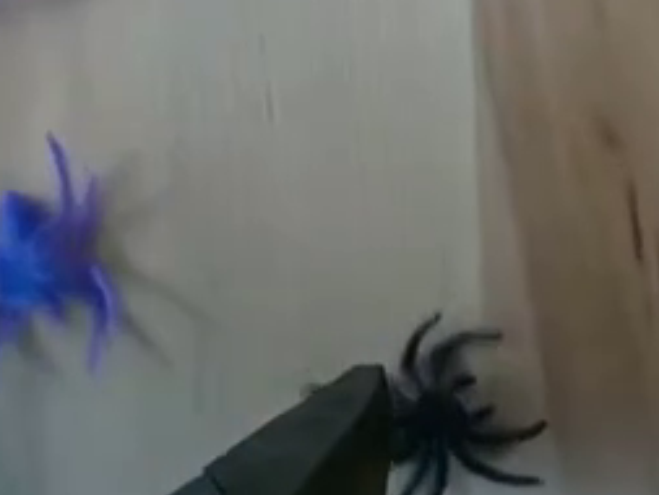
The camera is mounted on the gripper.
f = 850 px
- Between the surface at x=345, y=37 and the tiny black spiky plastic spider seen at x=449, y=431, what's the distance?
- Best guess: 5.6 cm.
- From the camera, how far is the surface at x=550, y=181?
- 11.1 cm, roughly.
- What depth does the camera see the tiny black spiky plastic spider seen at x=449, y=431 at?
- Approximately 11.8 cm.
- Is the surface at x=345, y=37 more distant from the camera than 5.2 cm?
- yes
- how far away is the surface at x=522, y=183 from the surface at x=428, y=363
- Straight line: 2.8 cm.
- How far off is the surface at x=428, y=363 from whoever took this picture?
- 11.7 cm.
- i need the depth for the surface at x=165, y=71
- Looks like 12.1 cm.
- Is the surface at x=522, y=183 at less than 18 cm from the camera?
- yes
